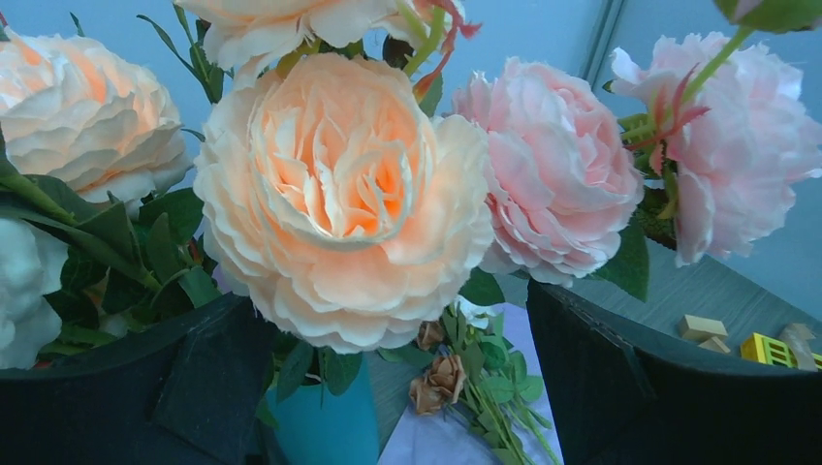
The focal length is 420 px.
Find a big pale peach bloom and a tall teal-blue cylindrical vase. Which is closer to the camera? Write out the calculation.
Big pale peach bloom: pixel (340, 186), depth ≈ 8.6 cm
Tall teal-blue cylindrical vase: pixel (327, 435), depth ≈ 33.5 cm
Depths: 8.6 < 33.5
Closer: big pale peach bloom
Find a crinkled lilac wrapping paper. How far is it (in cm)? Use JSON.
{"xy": [432, 440], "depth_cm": 46.1}
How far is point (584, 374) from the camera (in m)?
0.101
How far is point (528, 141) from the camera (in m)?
0.122
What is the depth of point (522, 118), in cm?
12.4
